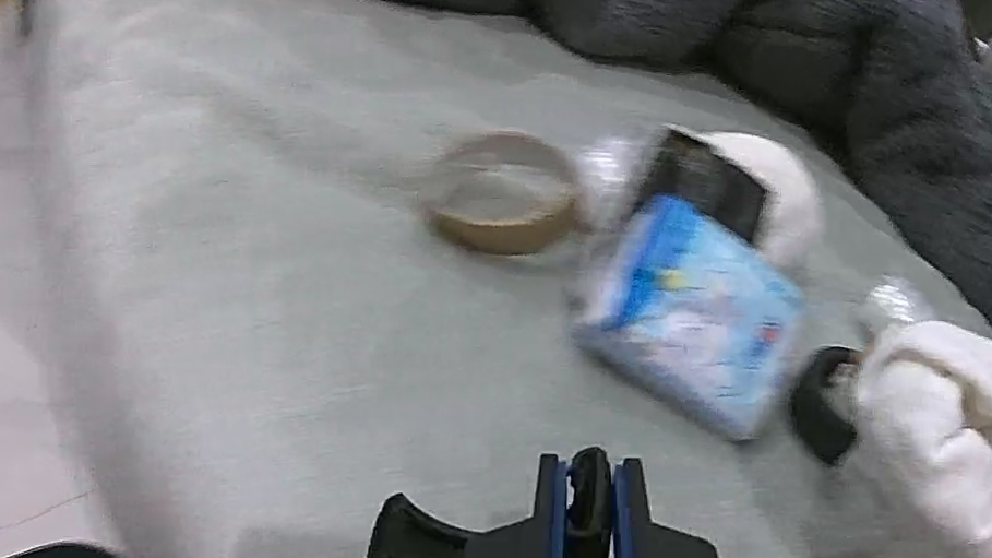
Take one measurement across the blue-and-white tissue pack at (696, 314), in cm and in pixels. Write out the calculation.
Real size ≈ 5.9 cm
Edge pixels: (650, 388), (743, 240)
Size in the image = √((743 − 650)² + (388 − 240)²) = 175 px
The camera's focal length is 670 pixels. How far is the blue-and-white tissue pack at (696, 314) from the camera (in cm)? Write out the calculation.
Depth = focal length × real size / size in the image = 670 × 5.9 / 175 = 22.6 cm
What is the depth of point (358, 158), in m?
0.253
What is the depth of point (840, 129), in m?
0.448
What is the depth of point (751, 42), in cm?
42.0
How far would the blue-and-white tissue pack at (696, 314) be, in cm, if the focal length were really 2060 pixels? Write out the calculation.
Depth = focal length × real size / size in the image = 2060 × 5.9 / 175 = 69.5 cm
